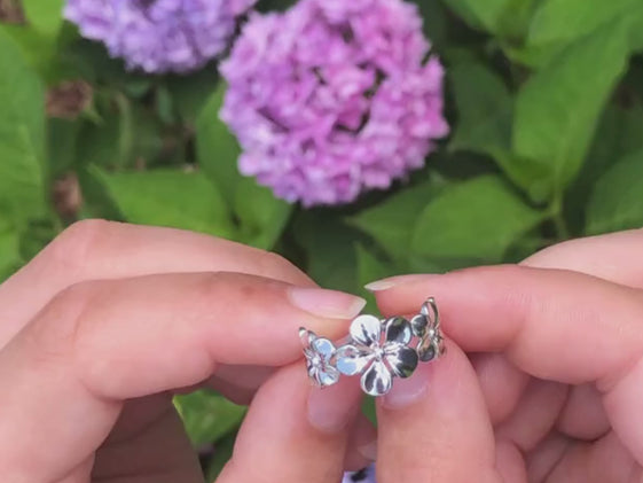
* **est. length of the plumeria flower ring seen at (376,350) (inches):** 0.8
